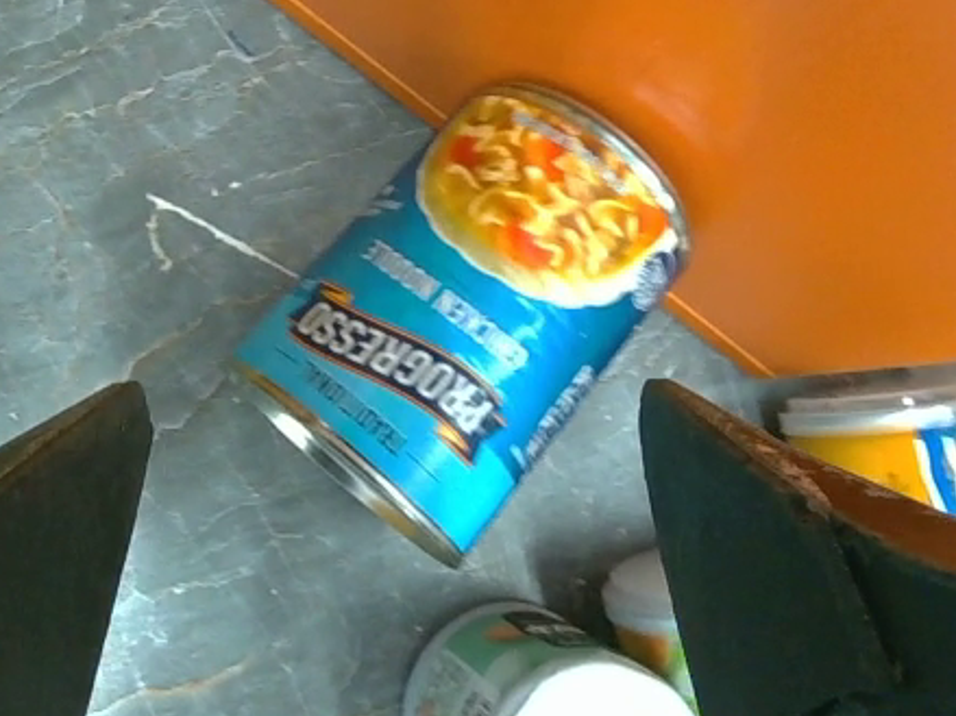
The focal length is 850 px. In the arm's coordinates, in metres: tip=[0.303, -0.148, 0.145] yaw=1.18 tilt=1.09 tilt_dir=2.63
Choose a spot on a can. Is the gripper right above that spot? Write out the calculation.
Can: at (445, 336)
Going straight down, the gripper lands at: (342, 415)
Error right in the image ~ 0.026 m
Error up in the image ~ 0.019 m
Image right, in the arm's axes = (cos(yaw), sin(yaw)) = (cos(1.18), sin(1.18)) = (0.381, 0.925)
Image up, in the arm's axes = (-sin(yaw), cos(yaw)) = (-0.925, 0.381)
Move = error right * image right + error up * image up = 0.026 * (0.381, 0.925) + 0.019 * (-0.925, 0.381) = (-0.008, 0.031) m
New position = tip + move = (0.303, -0.148) + (-0.008, 0.031) = (0.295, -0.117) m
Length of the move = sqrt((-0.008)**2 + 0.031**2) = 0.032 m
Lined up (within 0.02 m)? 0.032 >= 0.02, so no
